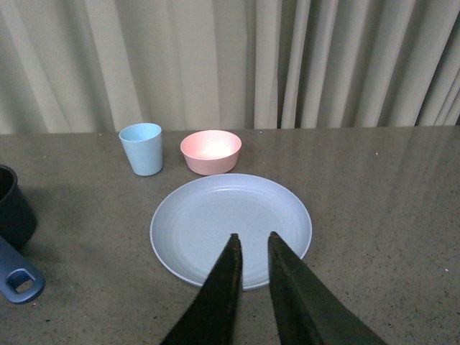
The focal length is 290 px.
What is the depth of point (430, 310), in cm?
31.3
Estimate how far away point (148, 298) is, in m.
0.332
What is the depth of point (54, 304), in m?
0.327
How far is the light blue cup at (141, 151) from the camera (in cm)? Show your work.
True size ≈ 10.1 cm
Edges: (140, 124), (142, 175)
Apparent size = √((142 - 140)² + (175 - 124)²) = 51 px
Distance = focal length · true size / apparent size = 290 · 10.1 / 51 = 57.4 cm
